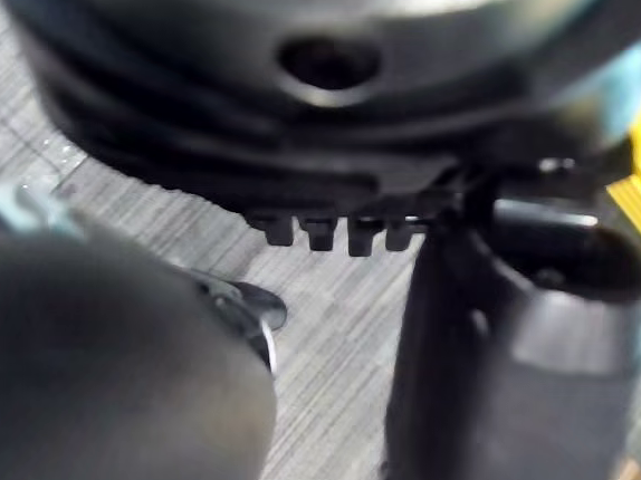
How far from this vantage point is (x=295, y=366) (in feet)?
2.047

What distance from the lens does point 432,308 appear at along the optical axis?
0.194 ft

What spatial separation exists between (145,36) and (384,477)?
96 mm

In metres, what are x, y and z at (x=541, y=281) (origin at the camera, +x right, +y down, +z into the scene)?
(0.030, 0.006, 0.044)

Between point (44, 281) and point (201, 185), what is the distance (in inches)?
2.34

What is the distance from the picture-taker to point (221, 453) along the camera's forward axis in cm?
13.0

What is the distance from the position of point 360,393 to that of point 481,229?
26.54 inches

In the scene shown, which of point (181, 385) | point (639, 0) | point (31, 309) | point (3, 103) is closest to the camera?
point (639, 0)

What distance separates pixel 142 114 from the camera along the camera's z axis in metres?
0.052

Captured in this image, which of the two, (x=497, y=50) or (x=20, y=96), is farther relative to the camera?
(x=20, y=96)

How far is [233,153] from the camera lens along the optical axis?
5.6 cm

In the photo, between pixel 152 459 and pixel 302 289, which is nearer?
pixel 152 459

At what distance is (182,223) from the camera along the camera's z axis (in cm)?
58.2

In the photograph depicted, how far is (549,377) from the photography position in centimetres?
4.3

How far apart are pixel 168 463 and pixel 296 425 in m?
0.610

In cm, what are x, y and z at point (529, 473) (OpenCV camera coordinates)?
(3.3, 3.7, 4.8)

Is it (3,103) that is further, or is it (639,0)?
(3,103)

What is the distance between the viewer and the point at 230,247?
591 mm

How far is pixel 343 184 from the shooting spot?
6.1 cm

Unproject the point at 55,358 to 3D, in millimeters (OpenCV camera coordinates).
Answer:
(-62, 28, 83)

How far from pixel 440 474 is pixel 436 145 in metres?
0.057

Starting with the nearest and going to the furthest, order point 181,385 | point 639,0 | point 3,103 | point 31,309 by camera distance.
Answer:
point 639,0
point 31,309
point 181,385
point 3,103

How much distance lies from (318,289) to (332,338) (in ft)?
0.331
